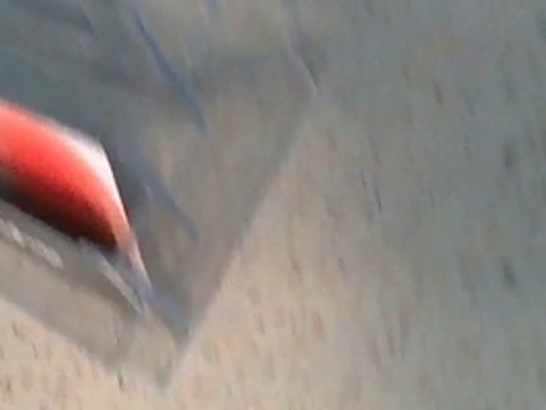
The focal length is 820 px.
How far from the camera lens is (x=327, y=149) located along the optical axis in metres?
0.240

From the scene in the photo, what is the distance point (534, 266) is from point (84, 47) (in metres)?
0.162

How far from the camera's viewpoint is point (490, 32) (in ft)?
0.765

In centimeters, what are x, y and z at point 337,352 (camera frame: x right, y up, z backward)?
(1.7, -4.0, -22.4)

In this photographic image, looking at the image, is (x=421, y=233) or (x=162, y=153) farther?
(x=162, y=153)

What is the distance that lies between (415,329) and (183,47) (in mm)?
117

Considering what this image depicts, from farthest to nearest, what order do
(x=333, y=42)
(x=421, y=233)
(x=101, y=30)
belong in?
(x=101, y=30), (x=333, y=42), (x=421, y=233)

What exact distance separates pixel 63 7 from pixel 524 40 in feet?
0.512

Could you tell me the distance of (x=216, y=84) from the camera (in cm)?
25.8

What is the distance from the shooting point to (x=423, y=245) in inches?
8.82

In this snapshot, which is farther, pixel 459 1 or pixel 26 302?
pixel 26 302

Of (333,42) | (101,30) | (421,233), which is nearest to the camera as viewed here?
(421,233)

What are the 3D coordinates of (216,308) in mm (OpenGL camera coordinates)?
(-17, -30, -239)

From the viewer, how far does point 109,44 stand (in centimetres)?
27.7

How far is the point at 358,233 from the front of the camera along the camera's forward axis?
0.231 metres

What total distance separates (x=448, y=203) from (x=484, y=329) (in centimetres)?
3.4

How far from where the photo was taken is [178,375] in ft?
0.778

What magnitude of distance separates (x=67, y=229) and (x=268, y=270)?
5.8 centimetres

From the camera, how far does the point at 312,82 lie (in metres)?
0.247

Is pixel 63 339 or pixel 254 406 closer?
pixel 254 406

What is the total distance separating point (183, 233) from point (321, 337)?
5.4 centimetres

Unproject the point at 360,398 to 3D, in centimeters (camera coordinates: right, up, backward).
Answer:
(2.3, -5.1, -21.9)

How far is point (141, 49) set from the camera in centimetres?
27.2
